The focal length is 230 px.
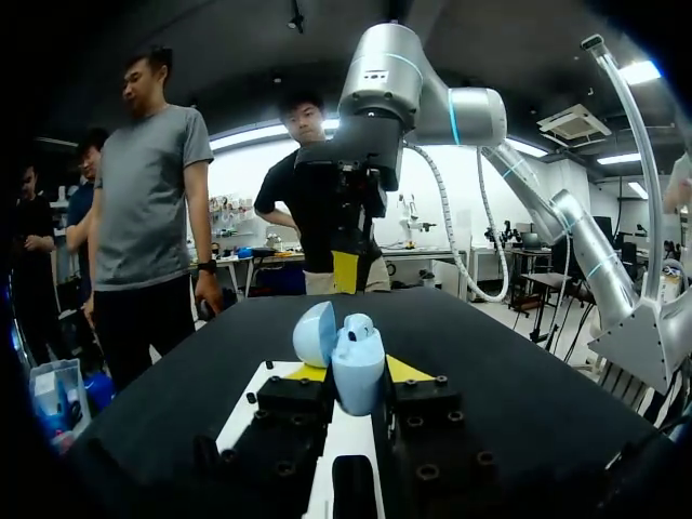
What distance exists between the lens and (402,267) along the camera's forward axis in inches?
118.52

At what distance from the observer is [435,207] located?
299.0 centimetres

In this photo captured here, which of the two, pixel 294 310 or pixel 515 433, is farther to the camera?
pixel 294 310

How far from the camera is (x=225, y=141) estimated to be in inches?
94.28

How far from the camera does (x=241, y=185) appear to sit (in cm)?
286.0

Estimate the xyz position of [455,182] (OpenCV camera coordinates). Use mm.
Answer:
(1379, -1323, 2973)

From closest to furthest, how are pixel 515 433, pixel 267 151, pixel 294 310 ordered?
pixel 515 433 → pixel 294 310 → pixel 267 151

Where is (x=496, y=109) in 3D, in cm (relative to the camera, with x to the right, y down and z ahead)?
(18.4, -22.2, 21.1)

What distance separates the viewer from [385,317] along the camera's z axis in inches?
20.57

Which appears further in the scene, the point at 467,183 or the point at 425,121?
the point at 467,183

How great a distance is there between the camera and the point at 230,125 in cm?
228.5

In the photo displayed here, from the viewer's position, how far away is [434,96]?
0.754ft

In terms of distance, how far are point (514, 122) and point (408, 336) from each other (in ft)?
12.990

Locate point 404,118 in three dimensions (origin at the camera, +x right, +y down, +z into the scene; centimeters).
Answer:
(4.7, -16.9, 20.7)

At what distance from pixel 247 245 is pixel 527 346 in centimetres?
329.8

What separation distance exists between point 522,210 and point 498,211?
1.898 feet

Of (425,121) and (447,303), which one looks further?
(447,303)

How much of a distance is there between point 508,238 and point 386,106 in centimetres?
325.4

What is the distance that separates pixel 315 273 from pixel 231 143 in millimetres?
2922

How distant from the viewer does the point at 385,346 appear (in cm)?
38.4

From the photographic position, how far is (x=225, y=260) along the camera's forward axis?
2.511 m

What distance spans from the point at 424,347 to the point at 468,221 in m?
2.867

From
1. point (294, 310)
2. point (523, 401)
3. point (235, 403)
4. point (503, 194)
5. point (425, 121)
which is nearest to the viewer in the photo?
point (523, 401)
